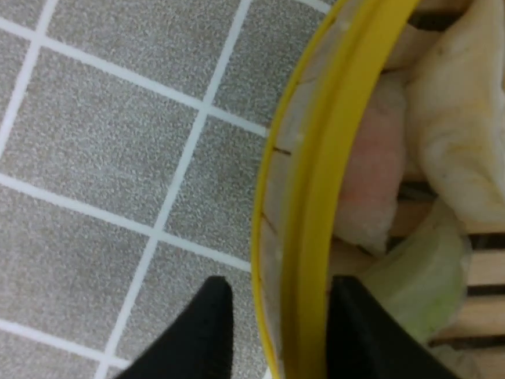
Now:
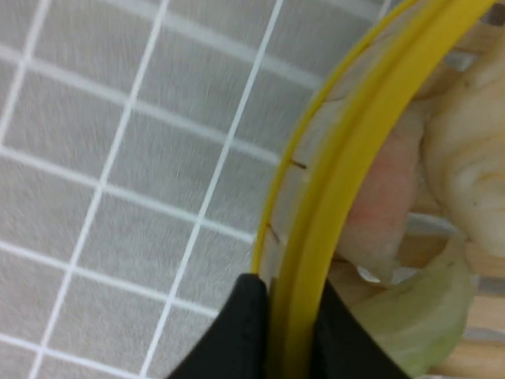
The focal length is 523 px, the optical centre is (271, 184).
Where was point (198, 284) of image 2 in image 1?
[198, 213]
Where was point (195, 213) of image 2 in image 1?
[197, 97]
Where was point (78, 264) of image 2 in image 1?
[1, 171]
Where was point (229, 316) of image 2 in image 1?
on the gripper
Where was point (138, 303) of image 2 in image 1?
[101, 241]
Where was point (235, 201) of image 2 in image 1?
[263, 80]
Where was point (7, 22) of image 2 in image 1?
out of view
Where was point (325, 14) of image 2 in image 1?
out of view
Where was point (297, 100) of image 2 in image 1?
out of view
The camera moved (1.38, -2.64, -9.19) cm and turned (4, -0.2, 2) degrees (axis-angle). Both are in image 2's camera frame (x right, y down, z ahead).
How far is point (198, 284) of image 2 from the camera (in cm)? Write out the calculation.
In image 1: (198, 213)
Lens distortion: small
Corrected for the turn = (198, 213) rotated by (-4, 0.2, -2) degrees = (201, 252)
Parallax in y = 252 − 284 = -32 px
Pixels from centre = 252 − 184 = 68 px
Depth = (focal length × move down − pixels from centre × move ahead) / parallax = (523 × (-2.64) − 68 × (-9.19)) / (-32) = (-1380.72 − (-624.92)) / (-32) = -755.8 / (-32) = 23.6 cm
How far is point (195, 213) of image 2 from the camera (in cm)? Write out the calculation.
In image 1: (197, 97)
Lens distortion: small
Corrected for the turn = (197, 97) rotated by (-4, 0.2, -2) degrees = (197, 137)
Parallax in y = 137 − 213 = -76 px
Pixels from centre = 137 − 184 = -47 px
Depth = (focal length × move down − pixels from centre × move ahead) / parallax = (523 × (-2.64) − (-47) × (-9.19)) / (-76) = (-1380.72 − 431.93) / (-76) = -1812.65 / (-76) = 23.9 cm
